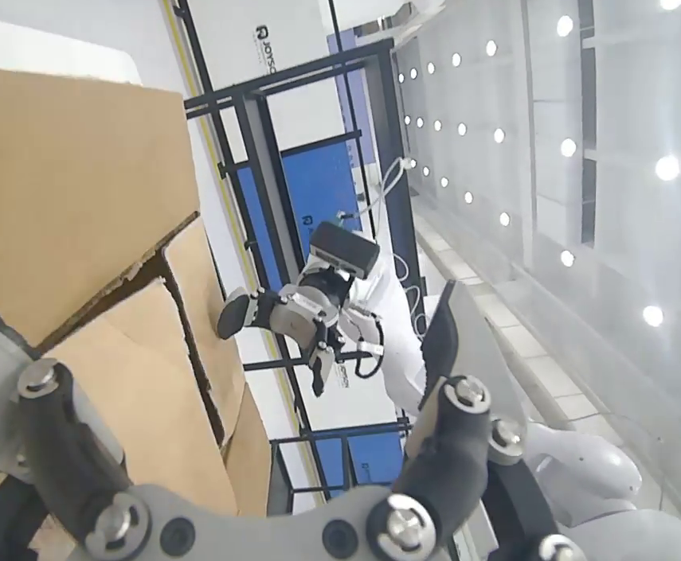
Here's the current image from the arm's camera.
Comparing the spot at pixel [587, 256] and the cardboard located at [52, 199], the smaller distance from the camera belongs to the cardboard located at [52, 199].
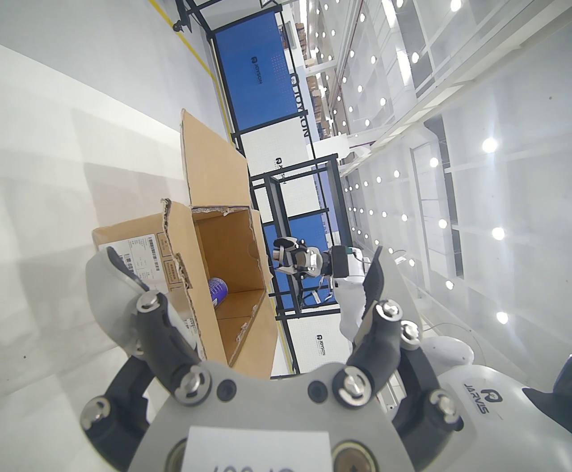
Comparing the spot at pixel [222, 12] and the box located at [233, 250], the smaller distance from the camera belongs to the box located at [233, 250].
